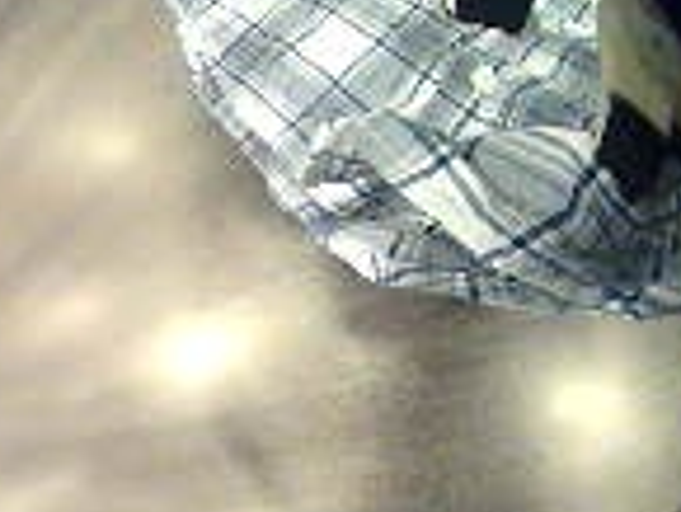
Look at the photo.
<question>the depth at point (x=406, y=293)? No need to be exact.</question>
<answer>Around 20 centimetres</answer>
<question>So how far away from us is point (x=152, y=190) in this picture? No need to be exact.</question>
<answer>Around 22 centimetres</answer>
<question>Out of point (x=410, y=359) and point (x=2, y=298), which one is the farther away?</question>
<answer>Point (x=2, y=298)</answer>
